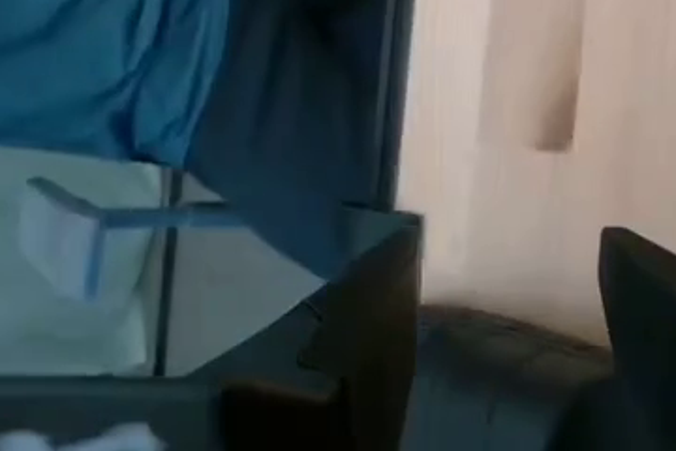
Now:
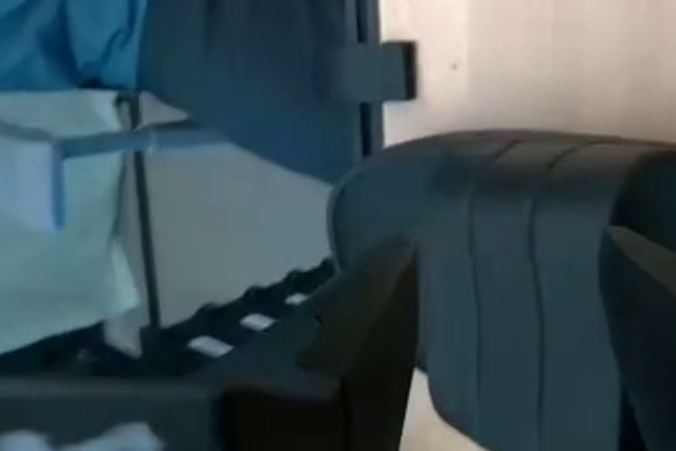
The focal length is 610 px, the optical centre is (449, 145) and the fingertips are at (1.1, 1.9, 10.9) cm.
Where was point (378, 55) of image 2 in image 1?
[390, 218]
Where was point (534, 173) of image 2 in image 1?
[504, 365]
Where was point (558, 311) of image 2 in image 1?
out of view
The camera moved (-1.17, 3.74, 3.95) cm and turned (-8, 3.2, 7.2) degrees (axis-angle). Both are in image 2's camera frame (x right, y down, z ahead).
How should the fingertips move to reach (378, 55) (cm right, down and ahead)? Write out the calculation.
Same point in image 1: (390, 218)
Lens distortion: small
With the camera's turn undone = (390, 218) rotated by (8, -3.2, -7.2) degrees = (360, 142)
Disparity in y = 142 − 55 = 87 px
Pixels from centre = 142 − 145 = -3 px
Depth = (focal length × move down − pixels from centre × move ahead) / disparity = (610 × 3.74 − (-3) × 3.95) / 87 = (2281.4 − (-11.85)) / 87 = 2293.25 / 87 = 26.4 cm
Right of the camera = (x − centre x) × depth / focal length = (378 − 449) × 26.4 / 610 = -3.1 cm
Down from the camera = (y − centre y) × depth / focal length = (55 − 145) × 26.4 / 610 = -3.9 cm
Offset = (right, down, depth) − fingertips = (-3.1, -3.9, 26.4) − (1.1, 1.9, 10.9) = (-4.2, -5.8, 15.5) cm
Is that point where the fingertips would close? no
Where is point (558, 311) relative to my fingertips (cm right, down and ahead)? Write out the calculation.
Same point in image 1: out of view, so can't triangulate
Estimated depth ≈ 16.5 cm
Right of the camera = (x − centre x) × depth / focal length = (558 − 449) × 16.5 / 610 = 2.9 cm
Down from the camera = (y − centre y) × depth / focal length = (311 − 145) × 16.5 / 610 = 4.5 cm
Offset = (right, down, depth) − fingertips = (2.9, 4.5, 16.5) − (1.1, 1.9, 10.9) = (1.8, 2.6, 5.6) cm
Is that point where the fingertips would close? no
